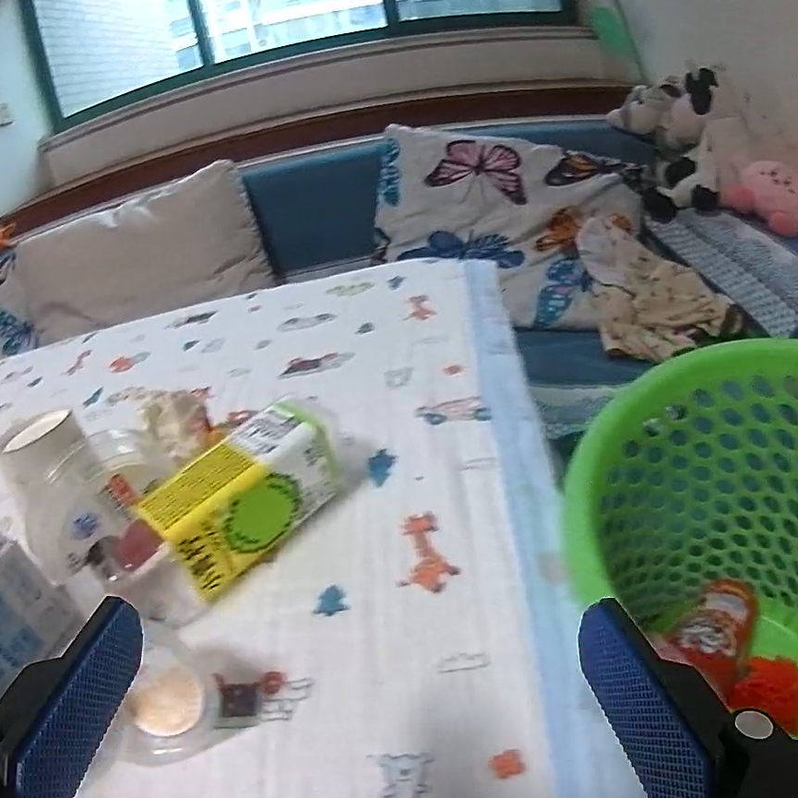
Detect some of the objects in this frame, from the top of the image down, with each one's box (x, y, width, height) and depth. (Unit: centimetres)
- butterfly print pillow: [375, 125, 265, 203]; 106.7 cm
- beige pillow: [18, 161, 259, 182]; 113.7 cm
- yellow and green package: [135, 399, 205, 202]; 26.4 cm
- clear plastic jar: [22, 432, 148, 151]; 24.3 cm
- red bottle: [654, 578, 104, 120]; 32.3 cm

